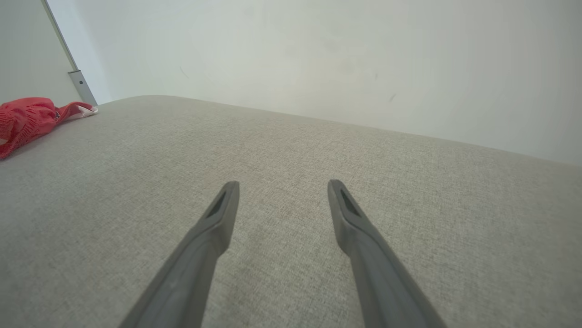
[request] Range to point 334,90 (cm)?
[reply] 44 centimeters.
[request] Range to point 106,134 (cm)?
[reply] 27 centimeters.
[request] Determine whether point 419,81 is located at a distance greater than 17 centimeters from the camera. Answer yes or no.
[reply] Yes.
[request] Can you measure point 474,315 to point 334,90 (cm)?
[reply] 42 centimeters.
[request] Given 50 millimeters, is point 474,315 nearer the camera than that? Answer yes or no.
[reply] No.
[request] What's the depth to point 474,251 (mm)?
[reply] 117 millimeters.
